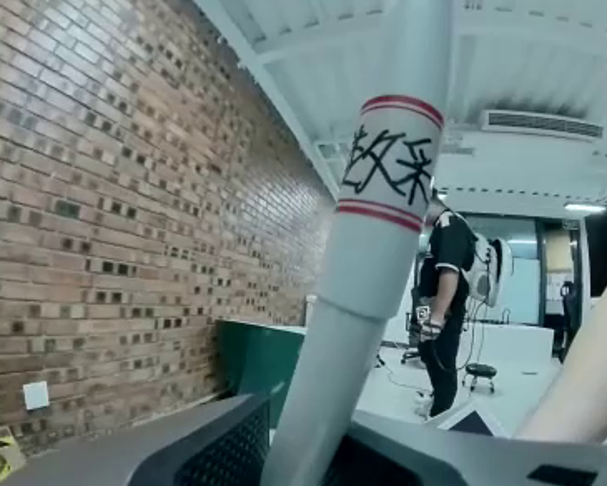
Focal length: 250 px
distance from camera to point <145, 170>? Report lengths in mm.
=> 969 mm.
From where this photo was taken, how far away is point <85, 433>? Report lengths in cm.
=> 60.5 cm.
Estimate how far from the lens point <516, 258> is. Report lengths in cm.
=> 401.6 cm.
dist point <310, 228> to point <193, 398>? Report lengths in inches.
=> 88.3 in.
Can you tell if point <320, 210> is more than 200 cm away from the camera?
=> Yes.
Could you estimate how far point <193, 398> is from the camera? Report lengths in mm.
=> 1194 mm.
